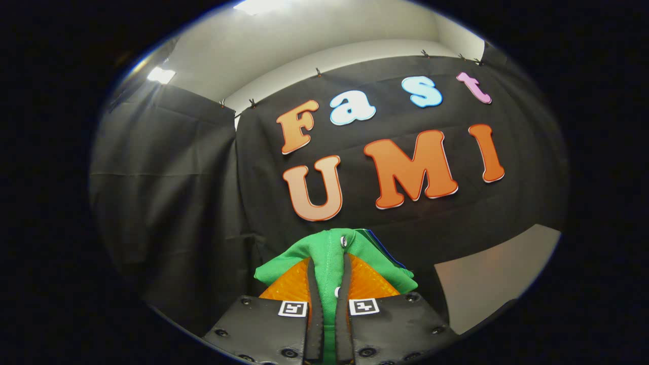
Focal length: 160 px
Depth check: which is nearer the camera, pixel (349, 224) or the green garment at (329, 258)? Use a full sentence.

Of pixel (349, 224) and the green garment at (329, 258), the lower depth value goes to the green garment at (329, 258).

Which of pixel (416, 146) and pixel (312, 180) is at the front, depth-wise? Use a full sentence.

Between pixel (416, 146) and pixel (312, 180), the one more in the foreground is pixel (416, 146).

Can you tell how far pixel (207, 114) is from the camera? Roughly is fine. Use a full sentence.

The picture puts pixel (207, 114) at a depth of 74 cm.

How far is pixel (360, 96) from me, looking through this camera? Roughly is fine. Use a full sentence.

Along the camera's viewing axis, pixel (360, 96) is 79 cm out.

